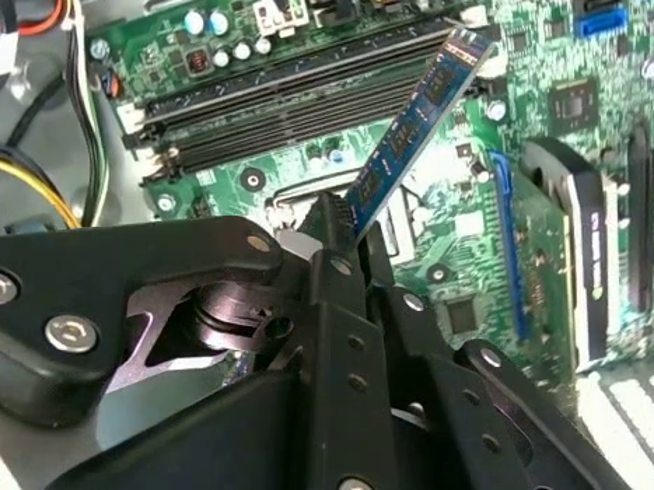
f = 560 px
For pixel (x=490, y=384) and pixel (x=635, y=158), whose distance to the camera is larger? -> pixel (x=635, y=158)
I'm trying to figure out if pixel (x=135, y=461) or pixel (x=168, y=77) is closer to the camera. Which? -> pixel (x=135, y=461)
Report the depth value at pixel (x=48, y=465). In cm, please. Digits only. -> 6.6
How much distance separates the camera from pixel (x=224, y=287) (cm)? Digits only. -> 11.0
How far from pixel (x=48, y=465) is pixel (x=224, y=287) (cm)? Digits only. -> 5.0
